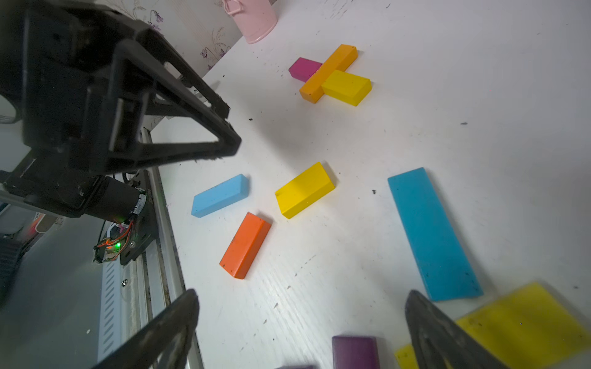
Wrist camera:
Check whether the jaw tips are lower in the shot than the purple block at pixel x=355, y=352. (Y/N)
N.
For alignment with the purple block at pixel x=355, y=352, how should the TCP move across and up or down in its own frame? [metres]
Right by 0.038 metres, then down by 0.068 metres.
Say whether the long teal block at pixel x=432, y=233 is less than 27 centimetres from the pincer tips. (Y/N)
Y.
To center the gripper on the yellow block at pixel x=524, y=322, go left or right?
Right.
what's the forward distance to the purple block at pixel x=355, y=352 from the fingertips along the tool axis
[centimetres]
1.4 centimetres.
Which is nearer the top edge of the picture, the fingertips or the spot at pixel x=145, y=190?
The spot at pixel x=145, y=190.
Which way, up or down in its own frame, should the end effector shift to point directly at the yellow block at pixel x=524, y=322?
Down.
